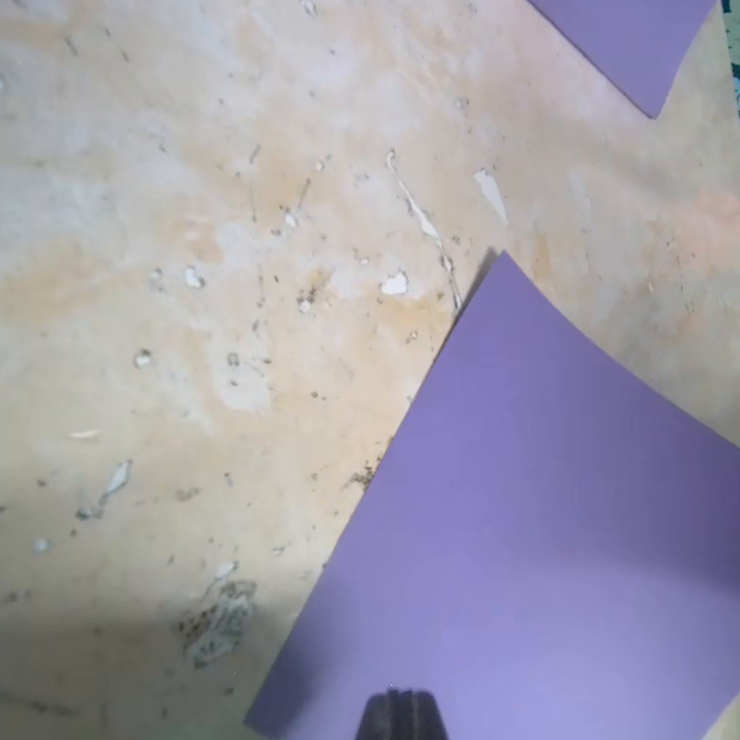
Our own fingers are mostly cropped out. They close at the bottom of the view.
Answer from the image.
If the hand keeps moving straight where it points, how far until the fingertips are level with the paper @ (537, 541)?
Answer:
5.8 cm
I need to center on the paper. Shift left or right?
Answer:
Right
